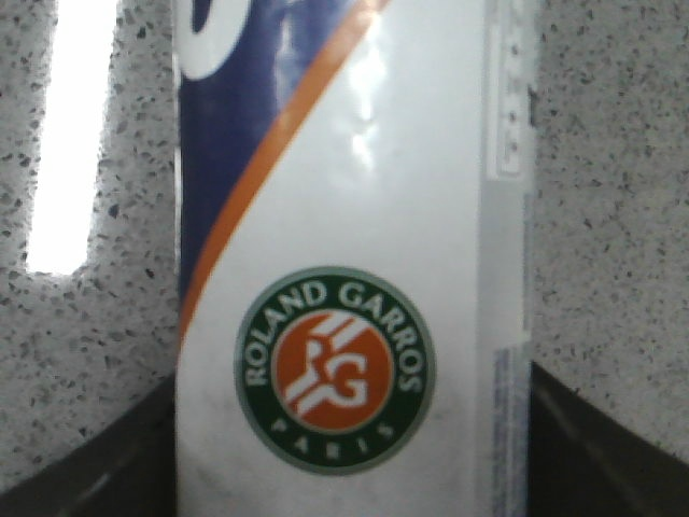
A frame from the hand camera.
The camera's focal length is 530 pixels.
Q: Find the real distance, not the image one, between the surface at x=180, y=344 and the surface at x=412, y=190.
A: 1.5 inches
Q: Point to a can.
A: x=335, y=215
